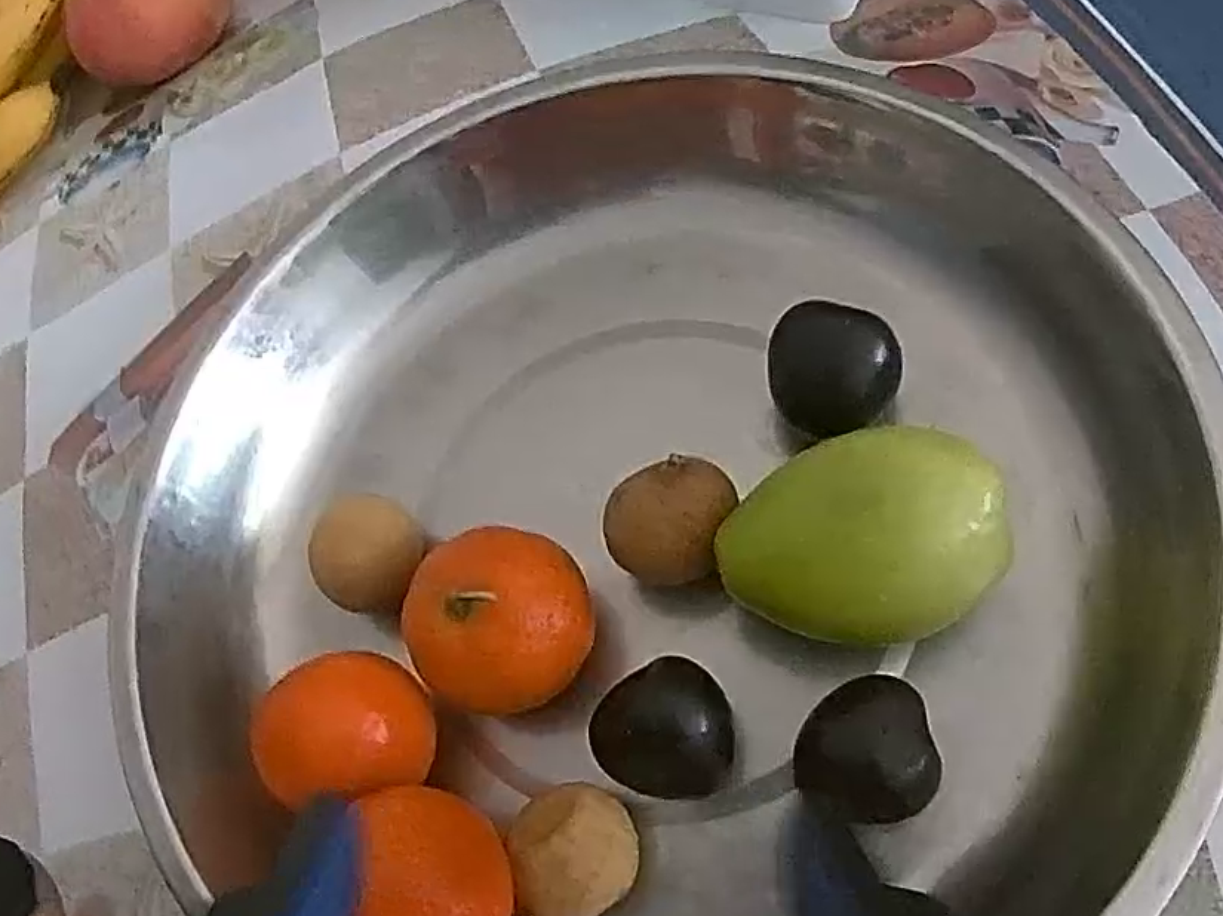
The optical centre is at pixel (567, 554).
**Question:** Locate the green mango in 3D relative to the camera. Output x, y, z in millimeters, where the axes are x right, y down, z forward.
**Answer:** (51, -7, 147)

